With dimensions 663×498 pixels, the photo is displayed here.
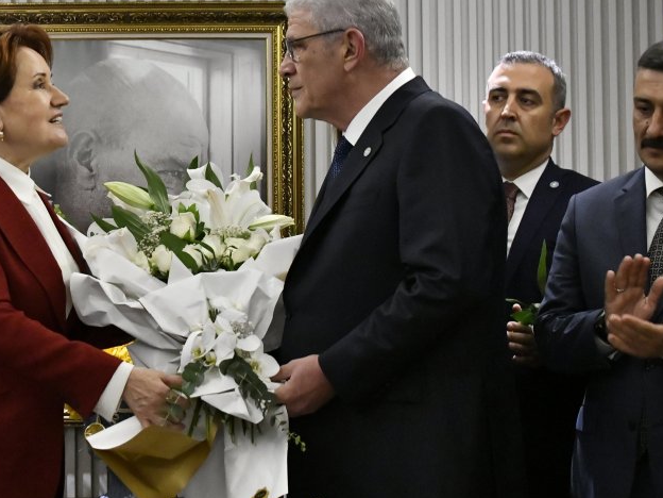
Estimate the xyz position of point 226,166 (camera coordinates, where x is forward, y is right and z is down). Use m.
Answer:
(6.56, -0.48, -0.38)

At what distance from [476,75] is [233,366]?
4309 millimetres

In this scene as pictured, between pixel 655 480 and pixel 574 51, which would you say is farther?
pixel 574 51

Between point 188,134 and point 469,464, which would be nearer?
point 469,464

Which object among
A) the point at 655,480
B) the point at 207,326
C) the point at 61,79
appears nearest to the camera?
the point at 207,326

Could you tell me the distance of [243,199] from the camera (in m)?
2.86

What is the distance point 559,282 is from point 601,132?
3.44 meters

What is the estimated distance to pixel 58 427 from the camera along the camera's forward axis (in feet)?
9.98

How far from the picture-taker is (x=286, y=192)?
6595 millimetres

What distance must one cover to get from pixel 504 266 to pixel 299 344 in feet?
1.52

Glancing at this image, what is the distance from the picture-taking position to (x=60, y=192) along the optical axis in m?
6.53

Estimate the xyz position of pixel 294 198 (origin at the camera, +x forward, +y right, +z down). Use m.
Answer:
(6.61, -0.17, -0.23)

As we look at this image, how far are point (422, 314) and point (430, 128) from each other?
400 millimetres

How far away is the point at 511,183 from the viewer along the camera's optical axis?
4315mm

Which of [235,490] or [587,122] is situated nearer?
[235,490]

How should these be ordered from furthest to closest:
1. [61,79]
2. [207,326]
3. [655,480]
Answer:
1. [61,79]
2. [655,480]
3. [207,326]

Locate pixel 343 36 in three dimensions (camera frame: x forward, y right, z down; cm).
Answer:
(313, 3, -46)

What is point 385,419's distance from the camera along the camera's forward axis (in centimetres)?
292

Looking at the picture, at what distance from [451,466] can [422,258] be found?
0.42 m

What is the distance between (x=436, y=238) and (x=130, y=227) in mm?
608

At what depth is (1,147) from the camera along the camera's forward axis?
3180mm

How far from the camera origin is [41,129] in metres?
3.18

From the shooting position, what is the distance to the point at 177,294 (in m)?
2.74
